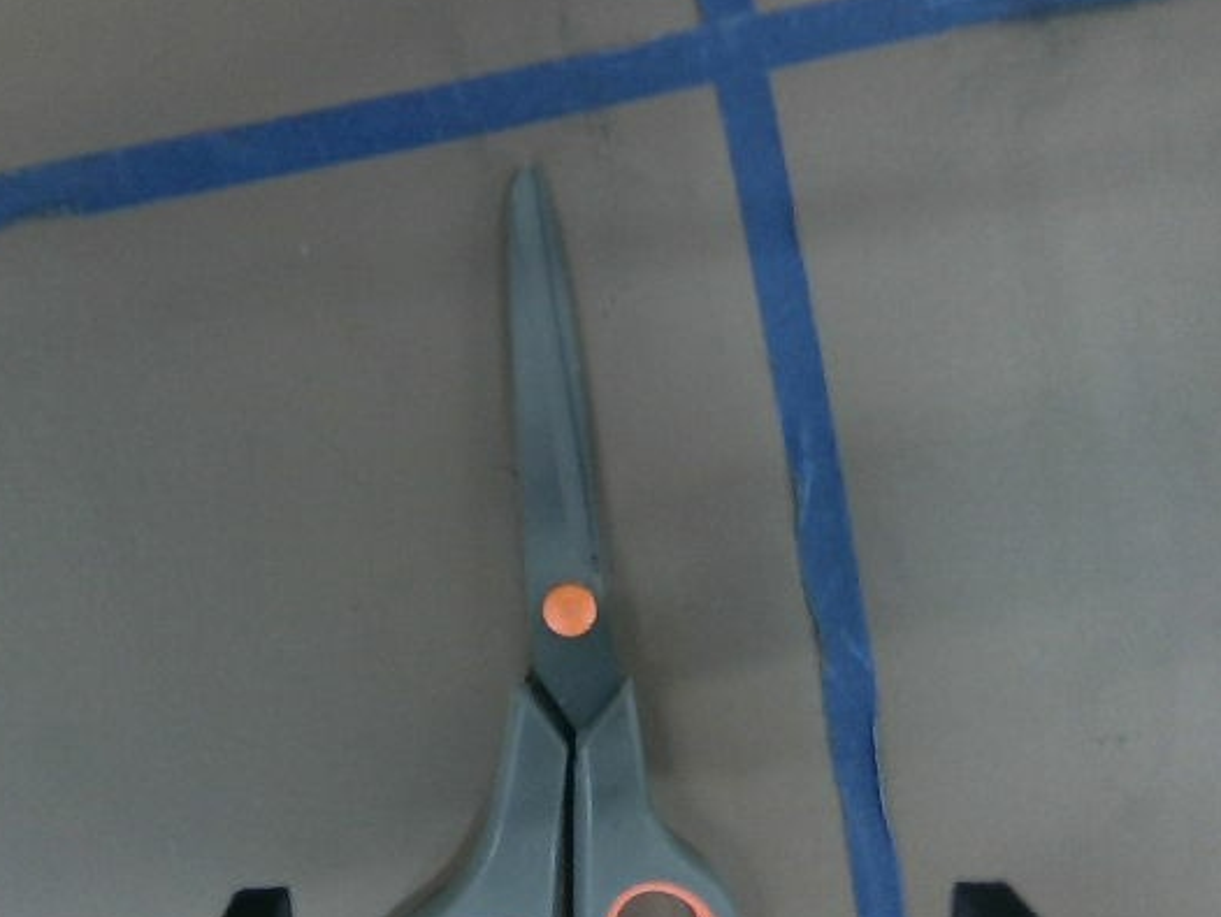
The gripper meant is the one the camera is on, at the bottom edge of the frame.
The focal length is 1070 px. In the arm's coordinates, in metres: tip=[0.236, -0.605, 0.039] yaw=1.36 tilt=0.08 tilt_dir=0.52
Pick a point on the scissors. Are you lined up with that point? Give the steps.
Scissors: at (574, 846)
Spot straight below the gripper: (583, 789)
Offset right in the image ≈ -0.001 m
Offset up in the image ≈ -0.014 m
Image right, in the arm's axes = (cos(yaw), sin(yaw)) = (cos(1.36), sin(1.36)) = (0.209, 0.978)
Image up, in the arm's axes = (-sin(yaw), cos(yaw)) = (-0.978, 0.209)
Move = offset right × image right + offset up × image up = -0.001 × (0.209, 0.978) + (-0.014) × (-0.978, 0.209) = (0.013, -0.004) m
Goal = tip + move = (0.236, -0.605) + (0.013, -0.004) = (0.249, -0.609) m
Length of the move = √(0.013² + (-0.004)²) = 0.014 m
Lined up (within 0.02 m)? 0.014 < 0.02, so yes
